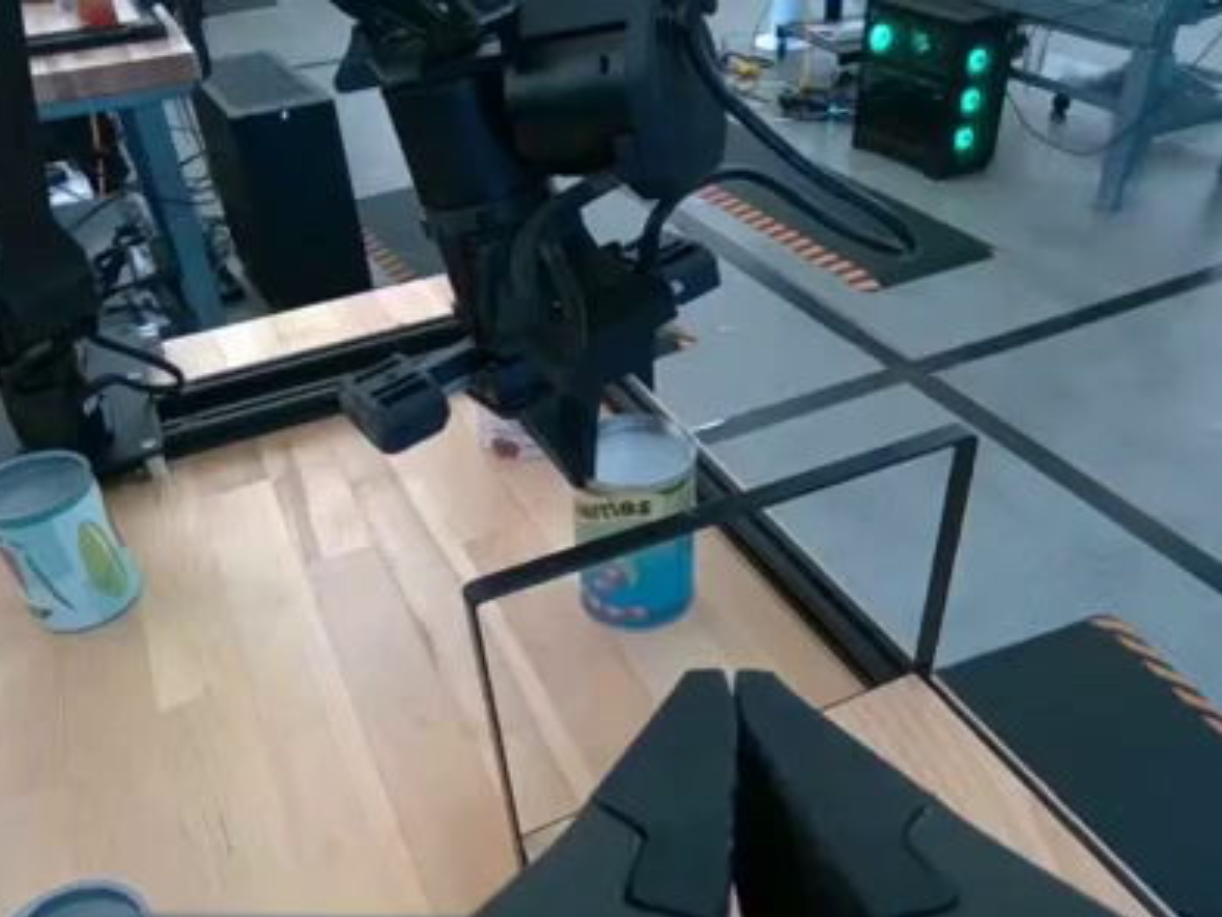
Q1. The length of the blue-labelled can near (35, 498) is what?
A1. 10.3 cm

